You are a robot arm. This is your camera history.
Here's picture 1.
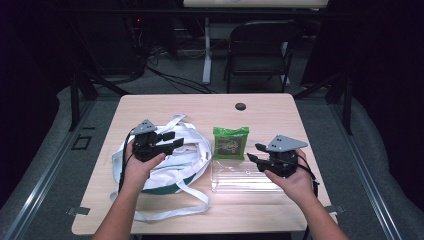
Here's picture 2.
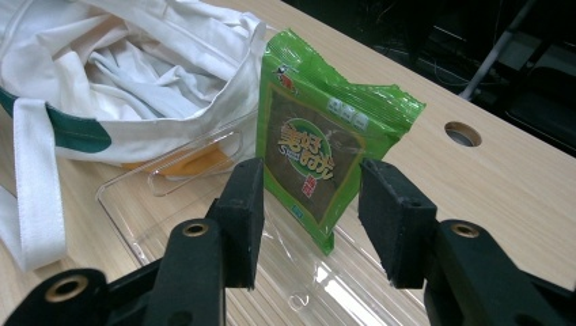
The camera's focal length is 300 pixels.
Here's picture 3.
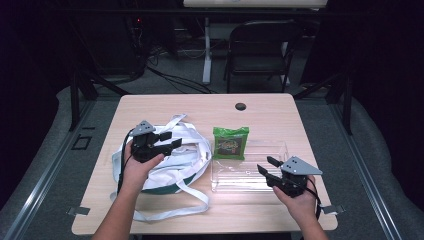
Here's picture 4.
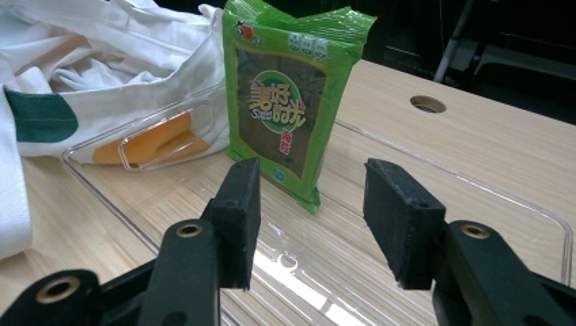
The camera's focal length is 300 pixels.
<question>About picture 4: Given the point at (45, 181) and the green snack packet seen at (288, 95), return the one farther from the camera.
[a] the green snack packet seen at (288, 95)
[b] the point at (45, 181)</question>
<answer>[b]</answer>
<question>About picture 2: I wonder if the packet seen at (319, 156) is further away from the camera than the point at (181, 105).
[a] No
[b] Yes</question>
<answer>[a]</answer>
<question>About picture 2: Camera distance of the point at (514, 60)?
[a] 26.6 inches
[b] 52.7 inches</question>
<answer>[b]</answer>
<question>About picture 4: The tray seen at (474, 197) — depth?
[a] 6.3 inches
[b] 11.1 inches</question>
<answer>[b]</answer>
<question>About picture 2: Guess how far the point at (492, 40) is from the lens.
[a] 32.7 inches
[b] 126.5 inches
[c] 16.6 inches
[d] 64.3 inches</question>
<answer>[d]</answer>
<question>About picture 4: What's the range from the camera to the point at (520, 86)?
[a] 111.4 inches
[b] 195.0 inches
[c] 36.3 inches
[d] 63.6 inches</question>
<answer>[c]</answer>
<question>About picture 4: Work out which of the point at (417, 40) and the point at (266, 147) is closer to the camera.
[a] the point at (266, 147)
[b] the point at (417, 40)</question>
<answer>[a]</answer>
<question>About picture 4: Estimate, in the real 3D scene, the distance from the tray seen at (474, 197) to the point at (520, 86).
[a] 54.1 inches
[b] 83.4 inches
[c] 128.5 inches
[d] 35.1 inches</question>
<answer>[d]</answer>
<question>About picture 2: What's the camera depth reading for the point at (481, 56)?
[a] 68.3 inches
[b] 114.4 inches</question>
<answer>[a]</answer>
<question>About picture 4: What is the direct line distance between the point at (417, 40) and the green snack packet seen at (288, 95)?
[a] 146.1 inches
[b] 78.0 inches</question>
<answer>[b]</answer>
